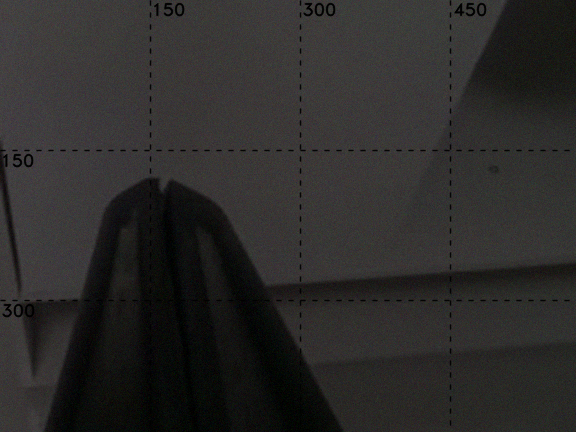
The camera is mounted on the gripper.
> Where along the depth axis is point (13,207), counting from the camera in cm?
38.4
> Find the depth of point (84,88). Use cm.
33.9
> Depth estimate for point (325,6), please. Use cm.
34.0
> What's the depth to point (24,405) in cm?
53.5
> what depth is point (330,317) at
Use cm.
60.7
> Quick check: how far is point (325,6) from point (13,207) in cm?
17.1
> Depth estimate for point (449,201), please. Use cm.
54.4
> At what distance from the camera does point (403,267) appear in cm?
51.2
